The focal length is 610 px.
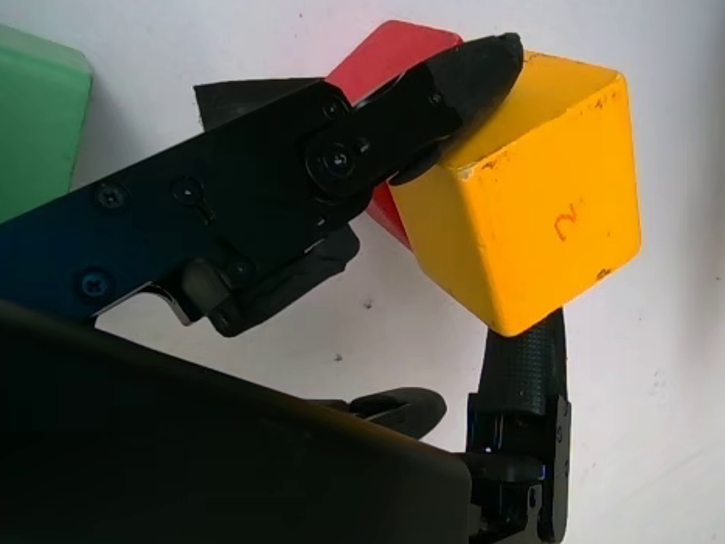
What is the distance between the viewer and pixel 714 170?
0.991ft

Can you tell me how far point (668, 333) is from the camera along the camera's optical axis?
34.5 cm

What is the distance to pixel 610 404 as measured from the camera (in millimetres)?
349

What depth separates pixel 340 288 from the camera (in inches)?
9.38

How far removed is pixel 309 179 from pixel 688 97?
251mm

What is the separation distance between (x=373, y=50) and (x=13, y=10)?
9.5 cm

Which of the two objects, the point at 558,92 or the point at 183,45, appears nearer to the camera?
the point at 558,92

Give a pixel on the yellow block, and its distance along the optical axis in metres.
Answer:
[536, 198], 0.132 metres

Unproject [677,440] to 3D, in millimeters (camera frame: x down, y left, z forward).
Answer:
(117, -220, 401)

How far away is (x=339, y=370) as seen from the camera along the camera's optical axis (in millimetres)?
254

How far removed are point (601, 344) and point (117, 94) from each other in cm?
26.0

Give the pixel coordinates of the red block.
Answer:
(398, 59)

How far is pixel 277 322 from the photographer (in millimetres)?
233

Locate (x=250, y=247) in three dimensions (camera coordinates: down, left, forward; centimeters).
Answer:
(-0.3, 1.5, 8.6)

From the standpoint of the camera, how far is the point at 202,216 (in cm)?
8.3

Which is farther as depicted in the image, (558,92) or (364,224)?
(364,224)

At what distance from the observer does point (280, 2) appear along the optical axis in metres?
0.188

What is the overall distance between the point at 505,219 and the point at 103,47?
12.0cm

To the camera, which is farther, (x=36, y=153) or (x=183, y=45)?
(x=183, y=45)
